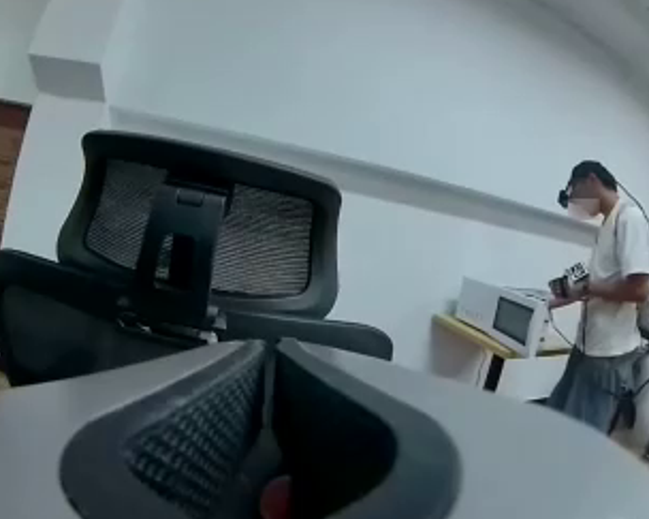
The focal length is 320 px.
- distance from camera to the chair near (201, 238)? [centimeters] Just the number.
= 28.3
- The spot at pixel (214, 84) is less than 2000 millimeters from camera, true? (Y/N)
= Y.
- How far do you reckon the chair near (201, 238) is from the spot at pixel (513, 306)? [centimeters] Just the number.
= 160.3
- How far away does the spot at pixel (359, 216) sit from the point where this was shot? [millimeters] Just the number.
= 1800
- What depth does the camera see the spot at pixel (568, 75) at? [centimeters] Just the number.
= 204.0
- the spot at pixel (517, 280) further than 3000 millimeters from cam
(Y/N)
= N.
